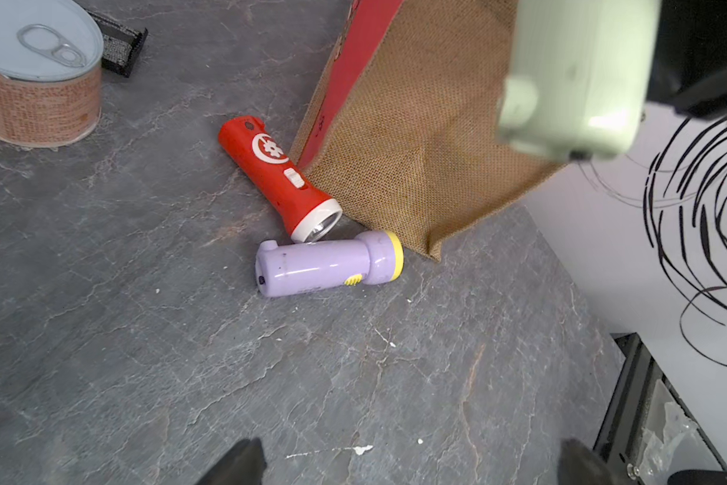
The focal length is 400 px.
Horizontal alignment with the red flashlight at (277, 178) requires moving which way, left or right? Left
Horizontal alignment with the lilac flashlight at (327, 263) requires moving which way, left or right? Left
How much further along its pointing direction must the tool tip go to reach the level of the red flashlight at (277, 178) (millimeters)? 247 mm
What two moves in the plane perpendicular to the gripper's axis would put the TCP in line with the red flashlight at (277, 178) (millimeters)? Left 110 mm and down 25 mm
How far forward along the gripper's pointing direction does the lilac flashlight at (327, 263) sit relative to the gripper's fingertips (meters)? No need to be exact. 0.21 m
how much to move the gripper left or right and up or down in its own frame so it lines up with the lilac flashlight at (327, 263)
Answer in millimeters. Left 66 mm and down 78 mm
